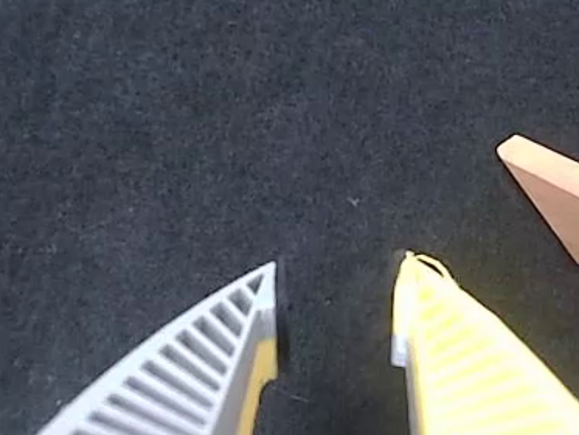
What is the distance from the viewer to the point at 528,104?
17.4 cm

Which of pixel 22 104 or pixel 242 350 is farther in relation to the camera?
pixel 22 104

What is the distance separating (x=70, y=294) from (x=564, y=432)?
10.5cm

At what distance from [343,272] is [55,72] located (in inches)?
3.25

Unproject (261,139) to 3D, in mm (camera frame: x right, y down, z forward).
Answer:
(-7, -19, 168)

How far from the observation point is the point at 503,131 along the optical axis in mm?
172

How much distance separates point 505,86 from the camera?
0.572 feet

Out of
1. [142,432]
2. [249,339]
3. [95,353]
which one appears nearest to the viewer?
[142,432]

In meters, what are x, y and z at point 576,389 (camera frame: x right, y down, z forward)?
(0.065, 0.039, 0.160)

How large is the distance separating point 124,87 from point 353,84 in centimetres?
5.5

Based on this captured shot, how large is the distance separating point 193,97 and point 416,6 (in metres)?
0.062

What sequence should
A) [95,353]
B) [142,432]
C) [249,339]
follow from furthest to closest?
1. [95,353]
2. [249,339]
3. [142,432]

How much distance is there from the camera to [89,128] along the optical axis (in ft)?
0.544

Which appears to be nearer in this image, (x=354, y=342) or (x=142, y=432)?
(x=142, y=432)

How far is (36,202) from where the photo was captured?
16.1 cm

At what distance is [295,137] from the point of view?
0.552ft

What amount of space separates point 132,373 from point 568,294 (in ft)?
0.350

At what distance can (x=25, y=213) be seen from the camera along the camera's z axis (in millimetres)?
161

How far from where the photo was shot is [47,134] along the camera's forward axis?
0.165m

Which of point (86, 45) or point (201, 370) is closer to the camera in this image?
point (201, 370)

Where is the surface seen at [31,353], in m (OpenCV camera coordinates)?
(-0.054, 0.028, 0.154)

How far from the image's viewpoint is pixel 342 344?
0.158 metres

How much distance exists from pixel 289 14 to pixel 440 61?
4.0cm
